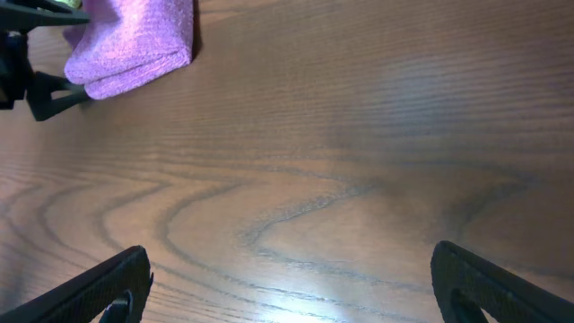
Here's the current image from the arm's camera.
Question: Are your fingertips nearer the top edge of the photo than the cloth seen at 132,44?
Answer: No.

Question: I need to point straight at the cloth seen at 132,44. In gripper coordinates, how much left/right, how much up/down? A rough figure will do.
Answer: Go 16 centimetres to the left and 6 centimetres up.

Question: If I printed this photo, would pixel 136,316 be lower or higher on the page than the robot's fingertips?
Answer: Pixel 136,316 is lower in the photo.

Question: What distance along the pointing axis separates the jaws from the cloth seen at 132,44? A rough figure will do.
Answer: Approximately 25 centimetres.

